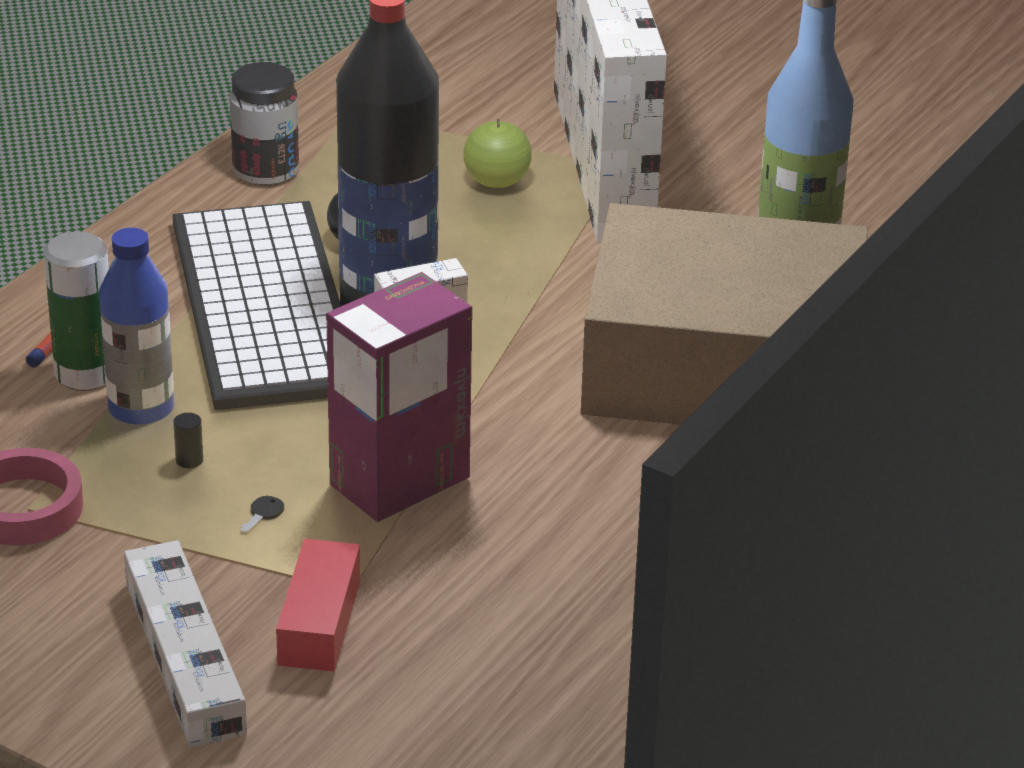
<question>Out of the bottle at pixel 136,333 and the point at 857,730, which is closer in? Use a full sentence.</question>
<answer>For the bottle at pixel 136,333 versus the point at 857,730, closer to the camera is the point at 857,730.</answer>
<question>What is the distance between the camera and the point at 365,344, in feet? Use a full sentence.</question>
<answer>Along the camera's viewing axis, the point at 365,344 is 7.3 ft out.</answer>
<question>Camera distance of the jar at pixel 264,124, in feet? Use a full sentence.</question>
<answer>The photo places the jar at pixel 264,124 at a depth of 8.9 ft.</answer>
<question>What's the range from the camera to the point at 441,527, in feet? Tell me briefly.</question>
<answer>The point at 441,527 sits 7.6 ft from the camera.</answer>
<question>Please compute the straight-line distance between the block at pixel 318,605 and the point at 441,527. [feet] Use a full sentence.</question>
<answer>The 3D distance between the block at pixel 318,605 and the point at 441,527 comes to 0.6 ft.</answer>
